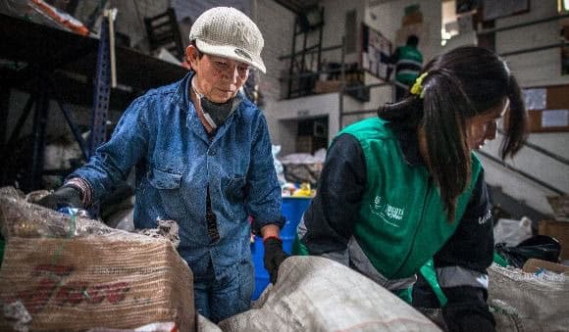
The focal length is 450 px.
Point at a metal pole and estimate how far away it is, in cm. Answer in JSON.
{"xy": [101, 91], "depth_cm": 240.3}
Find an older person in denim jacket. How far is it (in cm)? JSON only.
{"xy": [199, 163], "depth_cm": 133.6}
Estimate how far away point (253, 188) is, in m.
1.454
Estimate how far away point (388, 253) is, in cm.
125.0
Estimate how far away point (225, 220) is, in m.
1.384
